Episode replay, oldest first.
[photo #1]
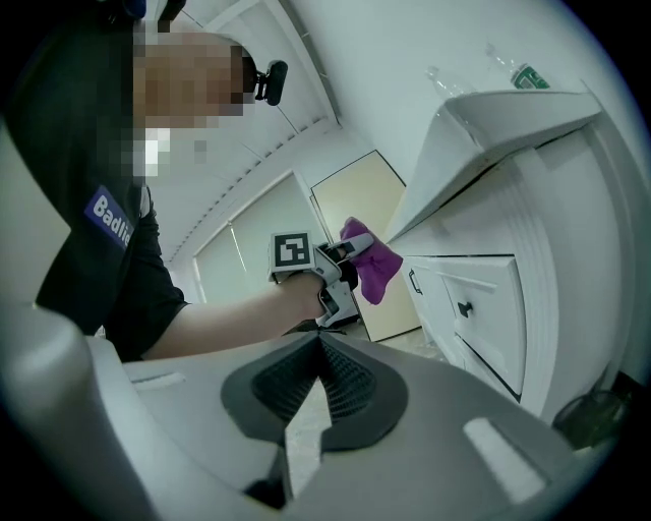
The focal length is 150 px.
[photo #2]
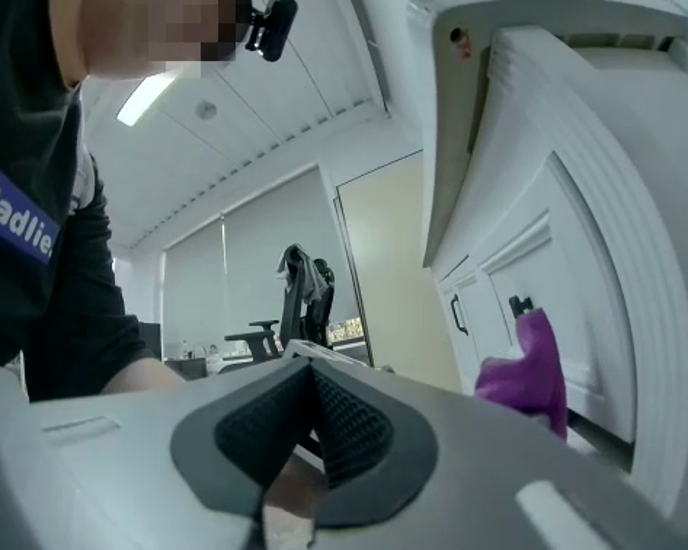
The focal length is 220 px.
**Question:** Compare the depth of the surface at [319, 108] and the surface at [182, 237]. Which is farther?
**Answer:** The surface at [182, 237]

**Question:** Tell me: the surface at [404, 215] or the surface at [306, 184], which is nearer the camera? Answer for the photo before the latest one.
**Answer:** The surface at [404, 215]

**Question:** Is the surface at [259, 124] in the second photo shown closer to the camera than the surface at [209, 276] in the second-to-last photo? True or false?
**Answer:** True

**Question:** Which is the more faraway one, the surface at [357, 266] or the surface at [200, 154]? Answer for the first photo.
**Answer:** The surface at [200, 154]

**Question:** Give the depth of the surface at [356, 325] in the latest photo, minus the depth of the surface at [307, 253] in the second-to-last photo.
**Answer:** 204.8 centimeters

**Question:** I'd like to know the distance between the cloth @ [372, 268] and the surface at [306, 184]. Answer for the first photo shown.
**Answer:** 226.1 centimeters

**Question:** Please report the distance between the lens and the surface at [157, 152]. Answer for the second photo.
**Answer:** 187.4 centimeters

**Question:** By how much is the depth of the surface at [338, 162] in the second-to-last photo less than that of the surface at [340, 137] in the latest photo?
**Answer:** 35.3 centimeters

